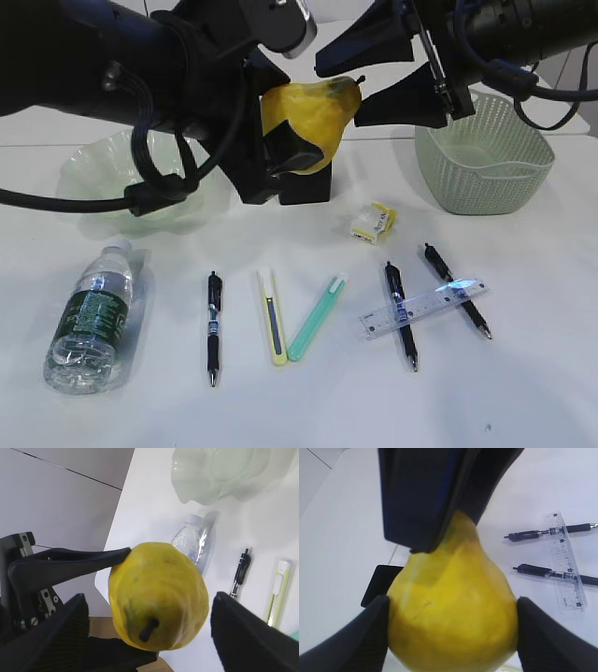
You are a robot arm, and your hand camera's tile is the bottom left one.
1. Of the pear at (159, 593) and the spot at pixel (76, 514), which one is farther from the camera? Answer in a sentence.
Comparing the pear at (159, 593) and the spot at pixel (76, 514), the more distant object is the spot at pixel (76, 514).
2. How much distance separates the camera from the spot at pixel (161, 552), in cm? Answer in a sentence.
The spot at pixel (161, 552) sits 13.7 cm from the camera.
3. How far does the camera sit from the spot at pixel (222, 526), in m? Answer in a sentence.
The range from the camera to the spot at pixel (222, 526) is 0.428 m.
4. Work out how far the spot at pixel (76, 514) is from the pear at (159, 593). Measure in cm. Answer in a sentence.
The Euclidean distance from the spot at pixel (76, 514) to the pear at (159, 593) measures 117.7 cm.
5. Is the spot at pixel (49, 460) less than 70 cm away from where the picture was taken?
No.
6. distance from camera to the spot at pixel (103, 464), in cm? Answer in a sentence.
The spot at pixel (103, 464) appears at a camera distance of 118.5 cm.
